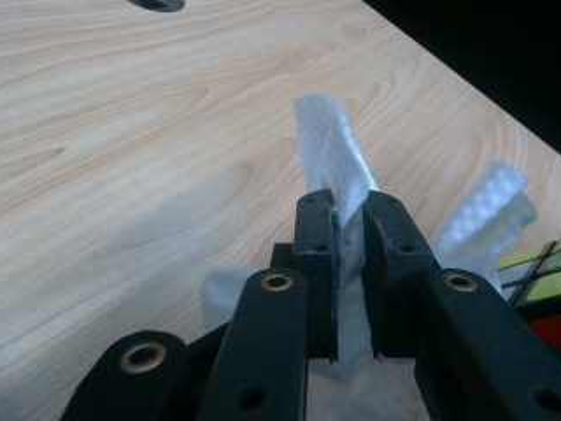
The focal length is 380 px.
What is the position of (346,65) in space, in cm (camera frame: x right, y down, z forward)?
(6.0, -13.1, 34.0)

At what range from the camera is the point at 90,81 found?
0.226m

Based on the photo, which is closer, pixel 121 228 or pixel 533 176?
pixel 121 228

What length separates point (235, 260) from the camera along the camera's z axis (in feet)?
0.620

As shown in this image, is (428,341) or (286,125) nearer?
(428,341)

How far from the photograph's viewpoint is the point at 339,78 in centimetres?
32.2

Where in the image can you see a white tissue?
[332, 158]

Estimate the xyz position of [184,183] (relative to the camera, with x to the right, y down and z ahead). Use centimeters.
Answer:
(-5.0, -1.4, 20.6)

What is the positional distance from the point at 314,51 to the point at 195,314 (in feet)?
0.848

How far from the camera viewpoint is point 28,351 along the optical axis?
14.1 cm

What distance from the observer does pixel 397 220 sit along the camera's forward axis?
0.290ft

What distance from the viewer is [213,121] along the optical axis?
0.240 metres

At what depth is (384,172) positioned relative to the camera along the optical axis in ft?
0.877

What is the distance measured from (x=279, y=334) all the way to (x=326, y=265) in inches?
0.86

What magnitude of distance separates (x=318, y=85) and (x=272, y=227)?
0.494 ft

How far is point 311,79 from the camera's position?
306 mm

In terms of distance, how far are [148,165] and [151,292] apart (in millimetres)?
71

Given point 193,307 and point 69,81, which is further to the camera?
point 69,81
